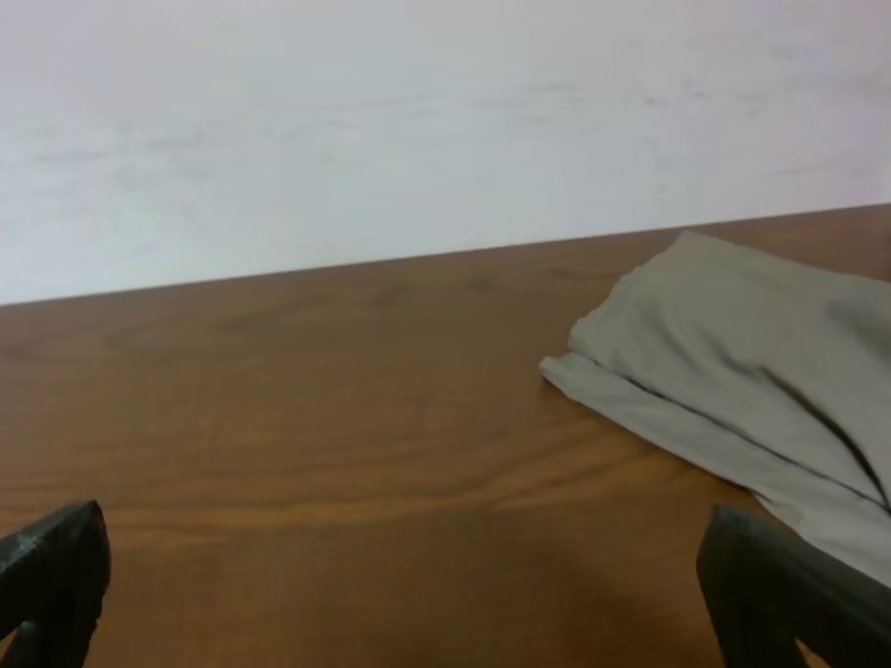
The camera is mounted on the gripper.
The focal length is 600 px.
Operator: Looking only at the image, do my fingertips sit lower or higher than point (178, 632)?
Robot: higher
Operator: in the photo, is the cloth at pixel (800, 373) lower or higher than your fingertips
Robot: higher
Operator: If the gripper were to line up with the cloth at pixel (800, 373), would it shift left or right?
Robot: right
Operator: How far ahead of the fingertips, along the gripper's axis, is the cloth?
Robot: around 255 millimeters
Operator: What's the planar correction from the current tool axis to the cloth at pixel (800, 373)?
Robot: 245 millimeters to the right; 106 millimeters down
